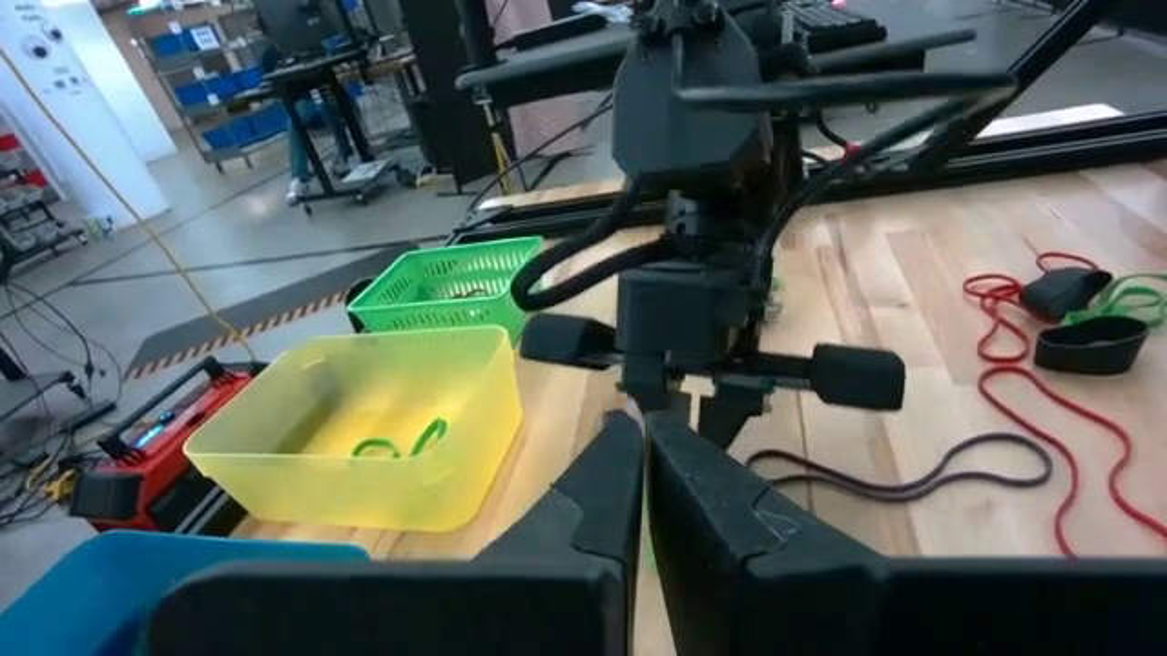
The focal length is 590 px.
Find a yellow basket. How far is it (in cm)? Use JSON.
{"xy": [354, 392], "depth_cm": 46.3}
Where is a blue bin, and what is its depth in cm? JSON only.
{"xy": [103, 589], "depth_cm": 30.3}
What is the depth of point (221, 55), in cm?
489.6
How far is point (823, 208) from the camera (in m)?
0.59
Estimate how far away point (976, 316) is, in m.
0.40
